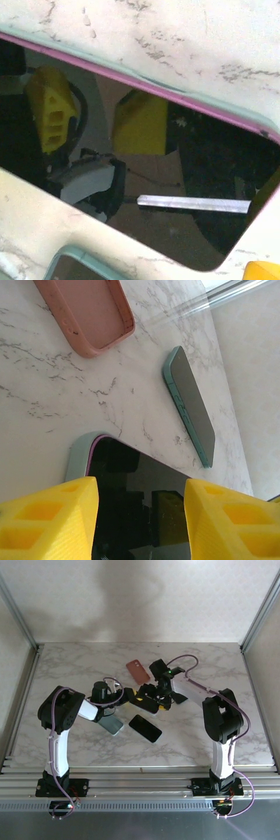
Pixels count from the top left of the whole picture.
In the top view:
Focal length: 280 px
**For the next grasp on the phone at pixel (161, 158), shift left or shift right? Return JSON.**
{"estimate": "right"}

**vertical distance from gripper axis to the phone at pixel (161, 158) (gripper frame) in centimeters? Return JSON. Positive means up.**
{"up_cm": 2.8}

**From the fingertips, how far forward (along the gripper axis) is the phone at pixel (161, 158) in centimeters? Return JSON.**
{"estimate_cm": 3.5}

